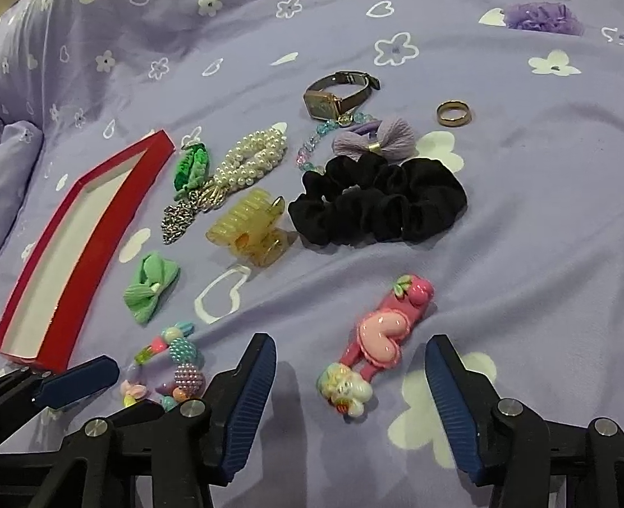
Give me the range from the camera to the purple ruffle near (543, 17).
202 mm

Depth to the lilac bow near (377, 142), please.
194 mm

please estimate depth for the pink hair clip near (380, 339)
121 mm

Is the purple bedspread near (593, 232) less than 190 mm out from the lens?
Yes

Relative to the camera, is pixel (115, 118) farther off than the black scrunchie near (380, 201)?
Yes

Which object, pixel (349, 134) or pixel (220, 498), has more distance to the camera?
Pixel (349, 134)

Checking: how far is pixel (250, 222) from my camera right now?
180 mm

